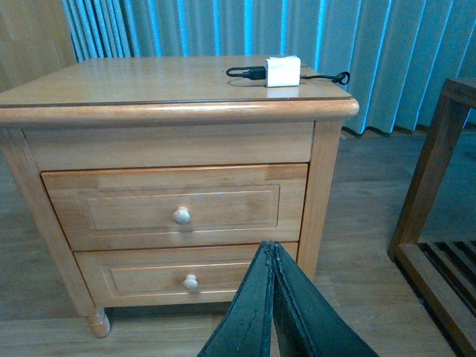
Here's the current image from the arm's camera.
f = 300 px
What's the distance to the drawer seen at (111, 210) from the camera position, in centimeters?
44.2 centimeters

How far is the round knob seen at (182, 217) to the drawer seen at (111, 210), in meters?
0.109 meters

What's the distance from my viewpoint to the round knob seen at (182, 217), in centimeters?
43.3 centimeters

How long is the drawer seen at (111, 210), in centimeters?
37.2 centimeters

